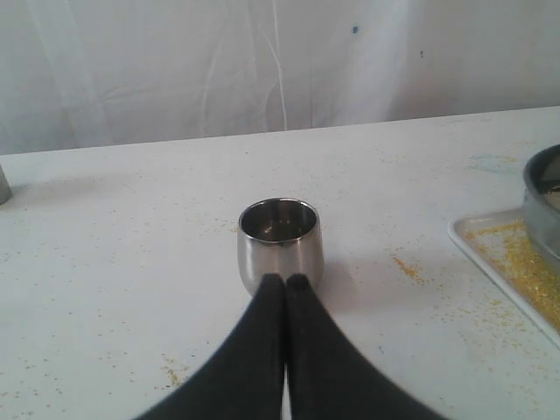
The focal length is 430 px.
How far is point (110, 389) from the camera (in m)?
0.30
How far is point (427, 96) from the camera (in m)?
0.77
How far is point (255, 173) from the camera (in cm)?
59.8
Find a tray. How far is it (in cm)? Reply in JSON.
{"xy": [493, 240], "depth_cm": 43.2}
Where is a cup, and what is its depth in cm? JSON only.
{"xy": [278, 229], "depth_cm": 38.6}
